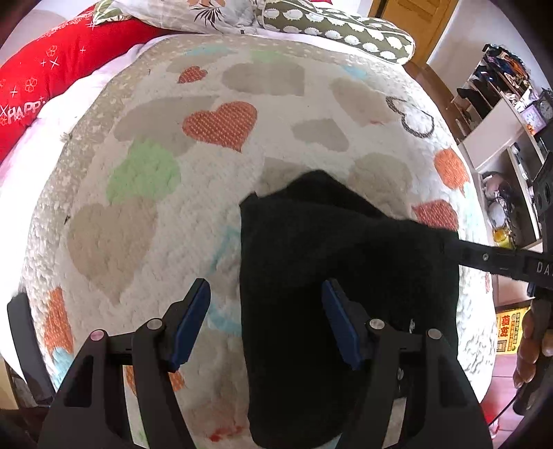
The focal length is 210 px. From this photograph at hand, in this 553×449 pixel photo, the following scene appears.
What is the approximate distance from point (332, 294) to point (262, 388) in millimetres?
74

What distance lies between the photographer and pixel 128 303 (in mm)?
157

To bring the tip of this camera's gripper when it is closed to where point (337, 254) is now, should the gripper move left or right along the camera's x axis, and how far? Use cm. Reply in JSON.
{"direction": "right", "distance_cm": 4.8}

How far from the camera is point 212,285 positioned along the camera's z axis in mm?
170

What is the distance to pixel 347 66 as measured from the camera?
31.7 cm

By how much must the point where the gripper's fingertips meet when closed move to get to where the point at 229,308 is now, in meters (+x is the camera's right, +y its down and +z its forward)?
(-0.030, 0.033, 0.034)

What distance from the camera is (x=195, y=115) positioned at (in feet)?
0.78

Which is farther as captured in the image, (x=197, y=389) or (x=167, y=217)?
(x=167, y=217)

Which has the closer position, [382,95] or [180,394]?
[180,394]

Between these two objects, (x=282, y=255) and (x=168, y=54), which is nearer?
(x=282, y=255)

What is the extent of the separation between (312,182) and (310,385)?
6.31 inches

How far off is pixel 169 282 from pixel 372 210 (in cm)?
19.2

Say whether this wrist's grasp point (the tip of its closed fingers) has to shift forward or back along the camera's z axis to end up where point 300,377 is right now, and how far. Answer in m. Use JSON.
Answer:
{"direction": "back", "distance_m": 0.027}

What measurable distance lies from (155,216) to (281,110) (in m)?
0.20

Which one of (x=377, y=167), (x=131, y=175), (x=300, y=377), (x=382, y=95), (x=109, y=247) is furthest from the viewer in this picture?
(x=382, y=95)

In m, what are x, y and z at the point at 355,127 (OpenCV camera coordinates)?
(0.120, -0.132, 0.246)

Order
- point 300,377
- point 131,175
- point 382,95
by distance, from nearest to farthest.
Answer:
1. point 300,377
2. point 131,175
3. point 382,95

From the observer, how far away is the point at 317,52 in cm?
32.9

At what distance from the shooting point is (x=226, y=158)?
21.4cm

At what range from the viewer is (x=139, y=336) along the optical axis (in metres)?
0.06

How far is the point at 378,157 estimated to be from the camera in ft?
0.75

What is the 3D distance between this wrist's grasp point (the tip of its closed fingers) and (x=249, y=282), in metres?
0.01

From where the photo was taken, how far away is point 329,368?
0.342 feet

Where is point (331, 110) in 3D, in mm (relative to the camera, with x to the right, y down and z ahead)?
(92, -162, 256)

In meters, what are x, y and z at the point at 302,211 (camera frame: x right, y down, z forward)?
(0.027, -0.011, 0.157)

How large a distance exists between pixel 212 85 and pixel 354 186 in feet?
0.80

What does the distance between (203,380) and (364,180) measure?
0.26 metres
